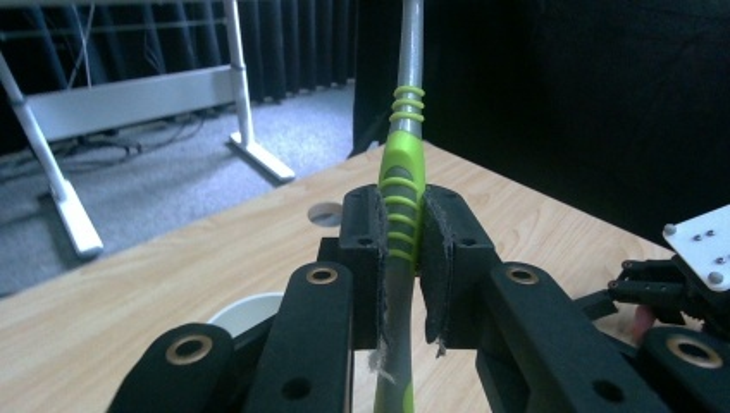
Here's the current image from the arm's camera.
how far is it the toothbrush near (402, 184) to the surface at (505, 258) -> 33.4 cm
Tell me whether the toothbrush near (402, 184) is closer to the camera than the white cup near (245, 312). Answer yes or no. -> Yes
Please compute the straight-line distance between the white cup near (245, 312) and the surface at (267, 42). -> 214.8 cm or so.
If I'm looking through this camera, how far away is the surface at (104, 133)? -> Around 177.7 cm.
